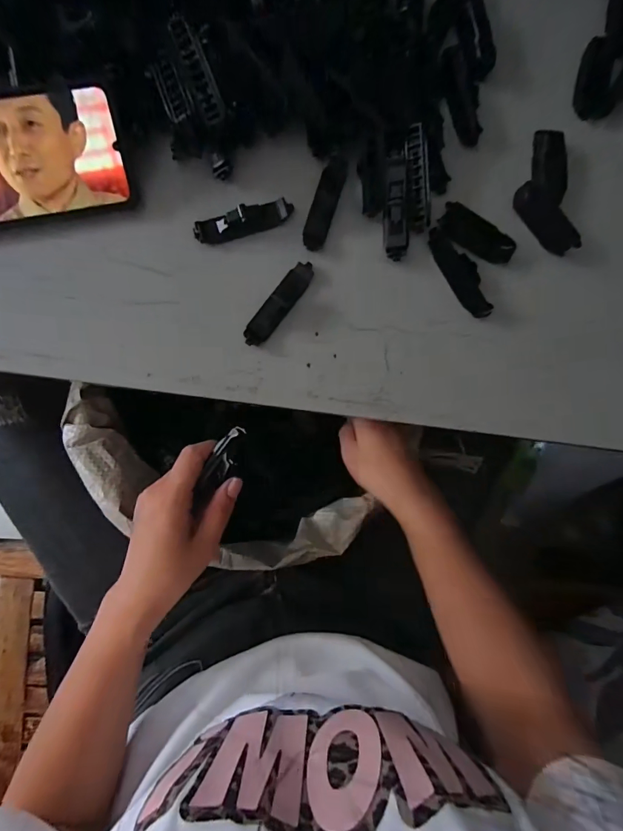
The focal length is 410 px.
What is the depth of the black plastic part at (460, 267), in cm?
33.8
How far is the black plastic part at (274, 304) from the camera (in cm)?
33.0
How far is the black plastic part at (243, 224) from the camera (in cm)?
32.4
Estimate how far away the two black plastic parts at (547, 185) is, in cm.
34.2
